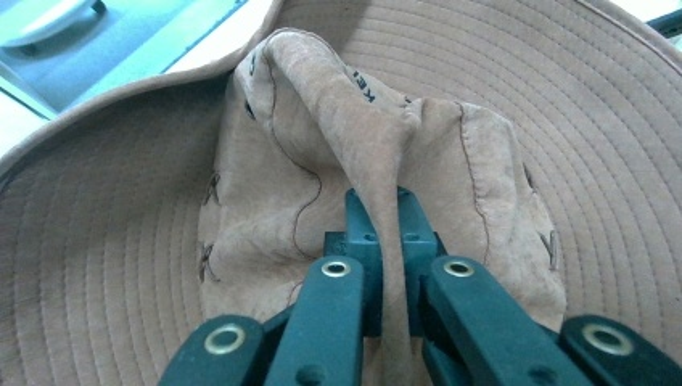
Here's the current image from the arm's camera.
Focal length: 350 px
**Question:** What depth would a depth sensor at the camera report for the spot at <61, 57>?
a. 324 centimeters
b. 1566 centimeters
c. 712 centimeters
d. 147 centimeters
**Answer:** d

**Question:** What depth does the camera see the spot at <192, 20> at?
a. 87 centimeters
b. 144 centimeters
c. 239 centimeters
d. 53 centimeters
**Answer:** b

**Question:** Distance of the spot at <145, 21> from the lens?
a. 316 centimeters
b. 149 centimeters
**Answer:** b

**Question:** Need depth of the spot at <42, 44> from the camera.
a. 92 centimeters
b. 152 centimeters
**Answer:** b

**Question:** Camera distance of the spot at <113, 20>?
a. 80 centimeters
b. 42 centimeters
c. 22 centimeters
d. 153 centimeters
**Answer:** d

